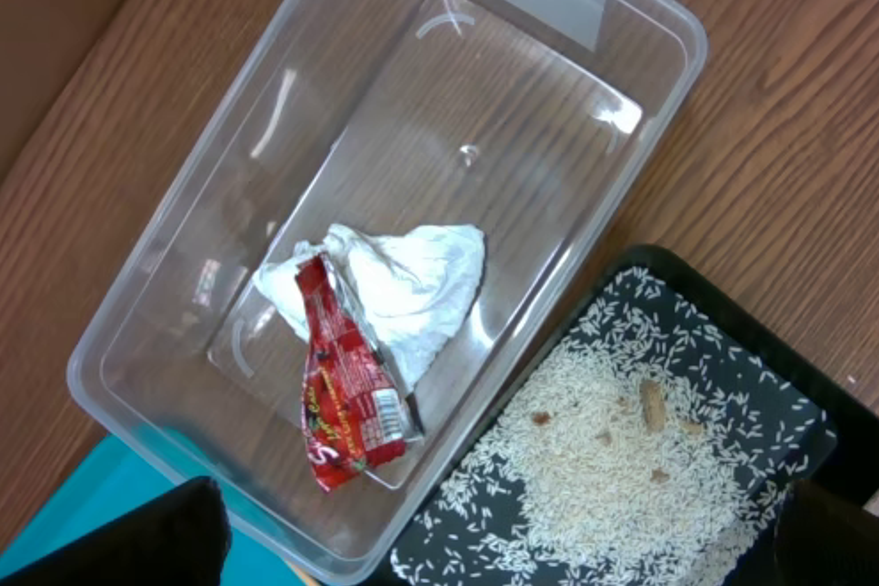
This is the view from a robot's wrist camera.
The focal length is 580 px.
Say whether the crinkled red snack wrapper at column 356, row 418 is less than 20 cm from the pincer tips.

No.

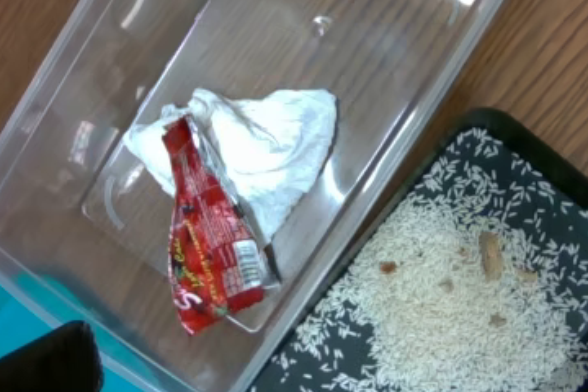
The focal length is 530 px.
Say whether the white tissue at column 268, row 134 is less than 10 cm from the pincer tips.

No.

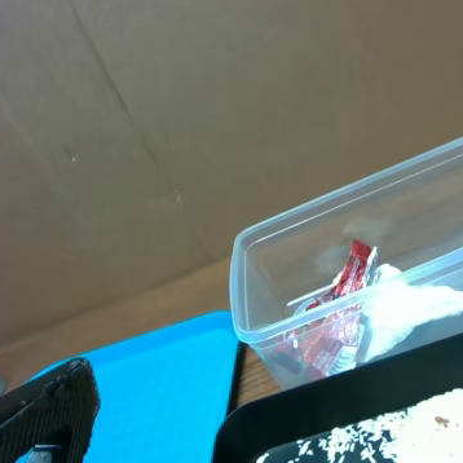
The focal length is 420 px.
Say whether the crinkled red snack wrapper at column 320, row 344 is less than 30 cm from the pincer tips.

Yes.

